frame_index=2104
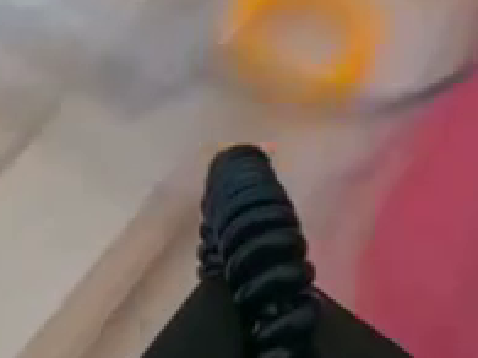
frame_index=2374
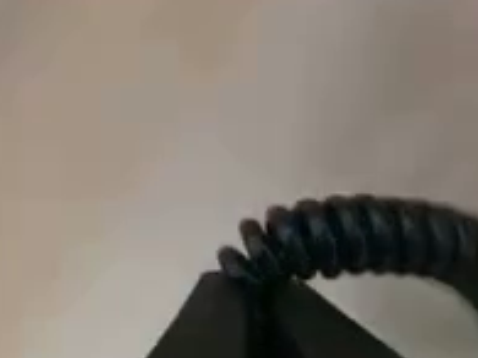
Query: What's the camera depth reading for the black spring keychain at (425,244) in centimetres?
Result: 11.6
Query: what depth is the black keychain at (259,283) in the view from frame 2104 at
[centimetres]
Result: 9.5
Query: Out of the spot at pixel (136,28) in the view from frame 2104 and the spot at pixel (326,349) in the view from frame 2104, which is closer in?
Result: spot at pixel (326,349) in the view from frame 2104
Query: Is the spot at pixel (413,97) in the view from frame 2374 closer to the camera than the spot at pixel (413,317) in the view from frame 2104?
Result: yes
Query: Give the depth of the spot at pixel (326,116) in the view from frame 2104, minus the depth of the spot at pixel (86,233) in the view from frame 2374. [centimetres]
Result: 12.2
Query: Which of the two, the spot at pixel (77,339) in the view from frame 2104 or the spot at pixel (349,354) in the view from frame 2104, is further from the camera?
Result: spot at pixel (77,339) in the view from frame 2104
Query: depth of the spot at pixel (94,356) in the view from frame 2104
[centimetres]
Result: 22.7
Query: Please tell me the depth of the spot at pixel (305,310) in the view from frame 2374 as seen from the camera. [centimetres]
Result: 9.2
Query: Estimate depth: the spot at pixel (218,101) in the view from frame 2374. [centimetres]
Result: 13.5
